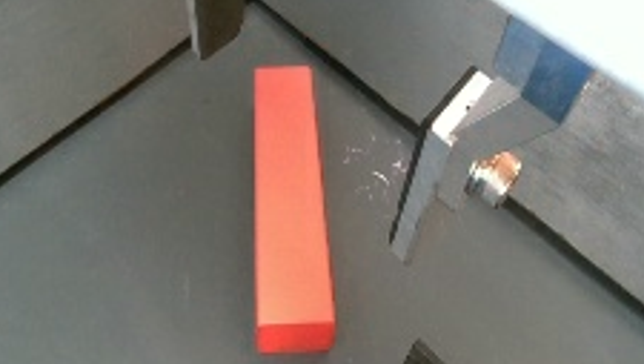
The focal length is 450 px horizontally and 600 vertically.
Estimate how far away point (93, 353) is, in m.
0.246
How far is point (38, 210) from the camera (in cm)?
29.1
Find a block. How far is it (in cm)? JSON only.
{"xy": [296, 299], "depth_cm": 23.3}
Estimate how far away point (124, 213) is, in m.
0.291
